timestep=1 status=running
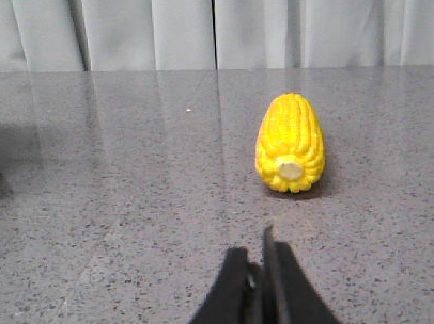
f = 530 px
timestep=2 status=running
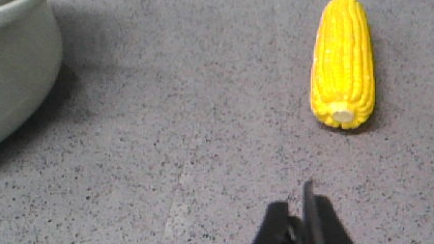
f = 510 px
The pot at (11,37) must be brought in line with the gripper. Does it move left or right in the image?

right

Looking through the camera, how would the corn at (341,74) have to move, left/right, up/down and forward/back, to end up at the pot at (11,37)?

left by 23.8 cm, up by 2.4 cm and back by 3.0 cm

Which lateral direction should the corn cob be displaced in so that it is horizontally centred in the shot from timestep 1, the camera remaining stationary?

left

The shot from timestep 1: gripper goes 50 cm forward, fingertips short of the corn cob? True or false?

false

